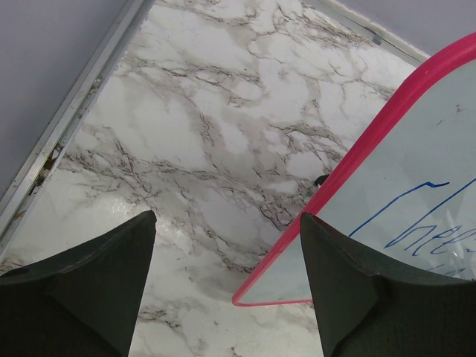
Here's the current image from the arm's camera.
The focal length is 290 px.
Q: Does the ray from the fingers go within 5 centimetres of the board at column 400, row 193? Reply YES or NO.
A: NO.
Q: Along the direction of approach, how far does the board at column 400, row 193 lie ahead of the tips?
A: About 0.7 centimetres.
